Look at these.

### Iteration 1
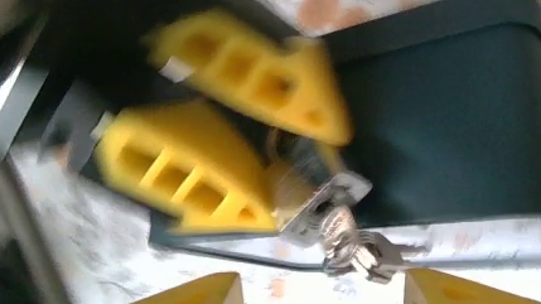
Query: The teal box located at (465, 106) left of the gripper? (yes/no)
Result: No.
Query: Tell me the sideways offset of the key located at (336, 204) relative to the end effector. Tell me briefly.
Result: From here, 0.5 cm to the right.

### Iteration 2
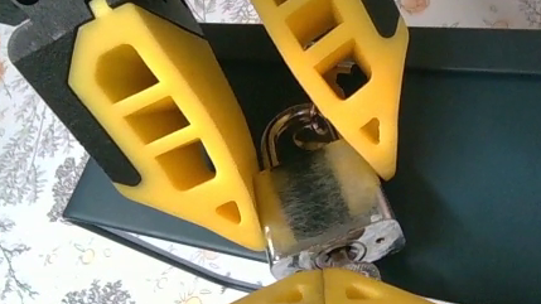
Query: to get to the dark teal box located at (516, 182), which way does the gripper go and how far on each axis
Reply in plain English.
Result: 4.6 cm to the right, 0.6 cm up and 2.8 cm forward, relative to the hand.
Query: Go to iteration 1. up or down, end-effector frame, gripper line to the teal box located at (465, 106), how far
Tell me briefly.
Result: You need 1.0 cm up.
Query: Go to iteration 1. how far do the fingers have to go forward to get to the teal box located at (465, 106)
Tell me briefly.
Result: 6.3 cm ahead.
